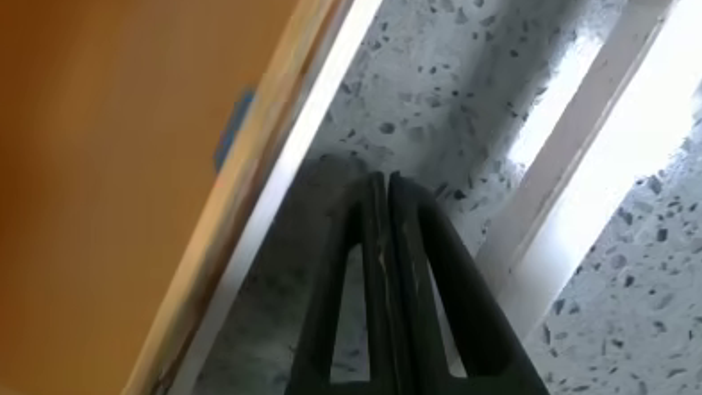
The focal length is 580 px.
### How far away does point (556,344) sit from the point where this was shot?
14.7 cm

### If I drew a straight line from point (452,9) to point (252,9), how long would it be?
4.3 cm

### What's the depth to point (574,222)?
10.1 cm

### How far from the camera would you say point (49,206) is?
13.4 cm

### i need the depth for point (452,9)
12.7 cm

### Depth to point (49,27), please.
12.4 cm

